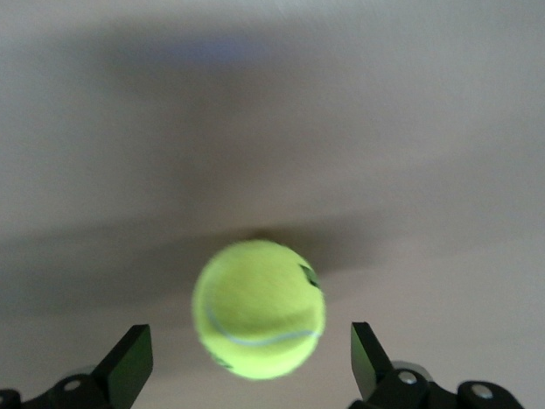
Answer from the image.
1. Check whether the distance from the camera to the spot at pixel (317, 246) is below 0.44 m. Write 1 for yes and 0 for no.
1
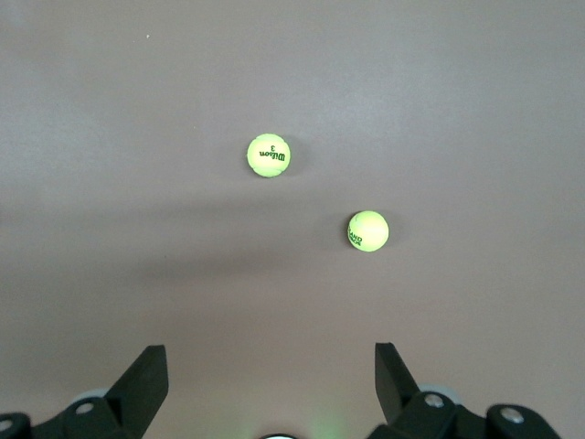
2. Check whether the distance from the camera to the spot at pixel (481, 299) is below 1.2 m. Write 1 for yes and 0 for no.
1
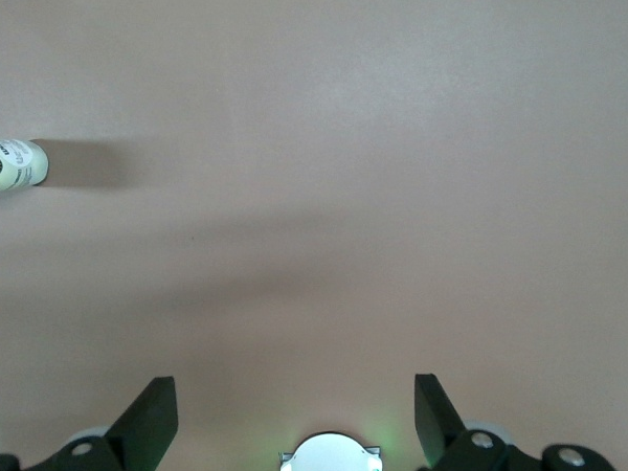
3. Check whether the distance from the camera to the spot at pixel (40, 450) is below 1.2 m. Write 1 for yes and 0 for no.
1
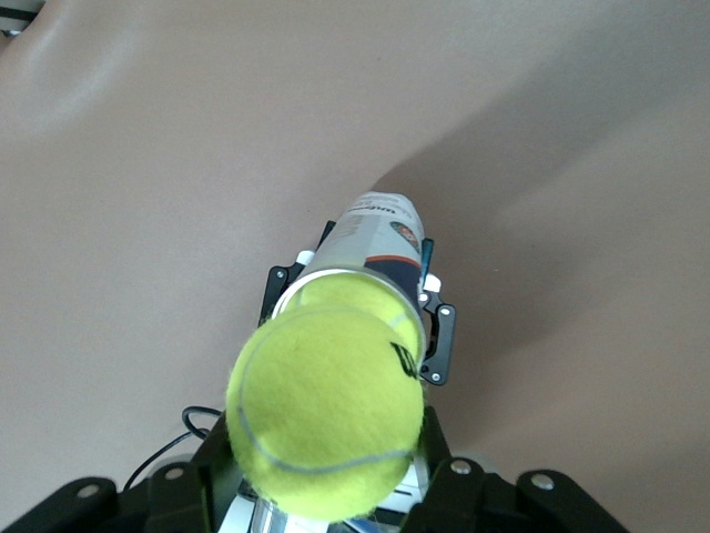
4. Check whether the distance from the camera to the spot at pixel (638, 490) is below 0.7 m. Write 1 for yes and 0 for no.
1
